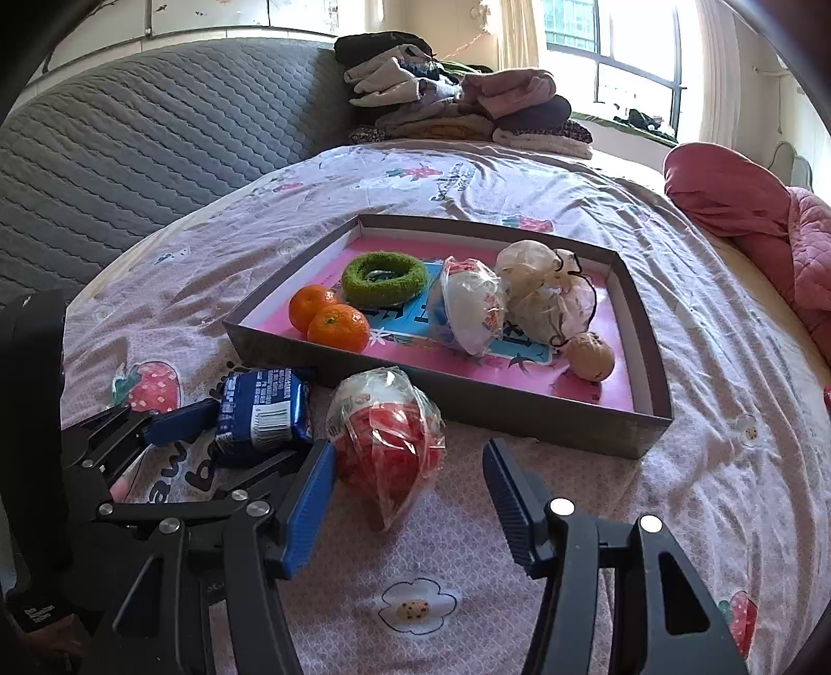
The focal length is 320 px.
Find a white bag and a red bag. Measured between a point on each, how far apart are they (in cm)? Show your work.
White bag: pixel (470, 307), depth ≈ 18.1 cm
Red bag: pixel (387, 442), depth ≈ 11.3 cm
Gap in the image plane ≈ 7.5 cm
Depth gap = 18.1 - 11.3 = 6.8 cm
Straight-line distance = √(gap in the image plane² + depth gap²) = √(7.5² + 6.8²) = 10.1 cm
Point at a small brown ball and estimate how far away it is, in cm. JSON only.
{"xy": [590, 357], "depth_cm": 17.0}
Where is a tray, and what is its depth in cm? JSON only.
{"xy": [494, 410], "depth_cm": 16.1}
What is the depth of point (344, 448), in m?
0.121
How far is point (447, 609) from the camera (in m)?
0.106
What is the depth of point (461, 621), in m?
0.102
